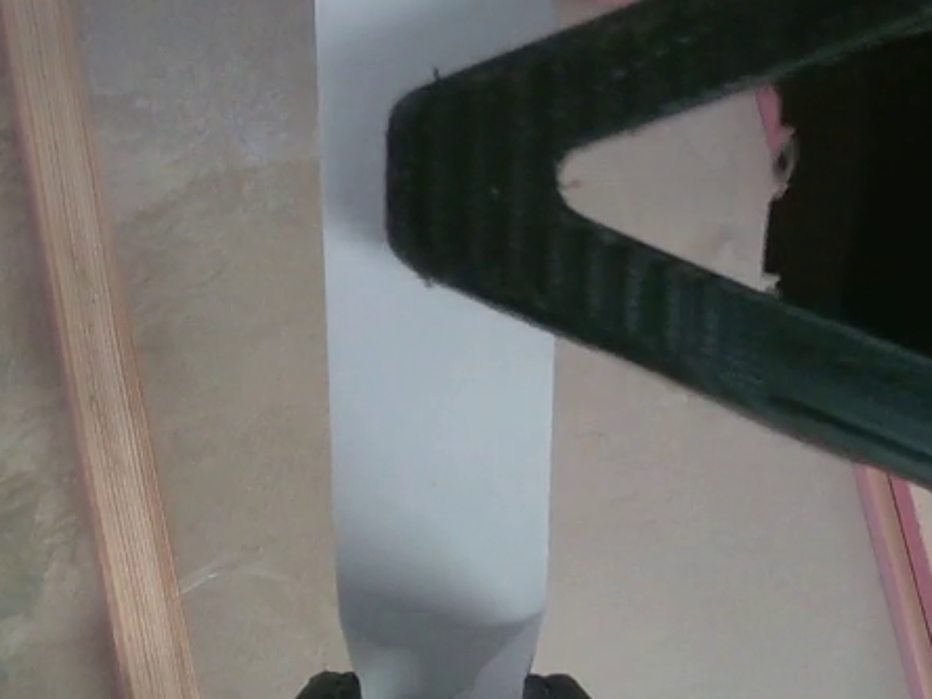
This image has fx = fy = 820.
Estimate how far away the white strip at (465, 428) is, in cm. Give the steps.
Physical size ≈ 2.5 cm
Opposite edges: (332, 428), (548, 428)
Apparent size = 548 − 332 = 216 px
Depth = focal length × physical size ÷ apparent size = 820 × 2.5 ÷ 216 = 9.5 cm
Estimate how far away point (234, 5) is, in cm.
26.4
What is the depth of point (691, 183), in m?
0.35
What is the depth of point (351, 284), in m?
0.09
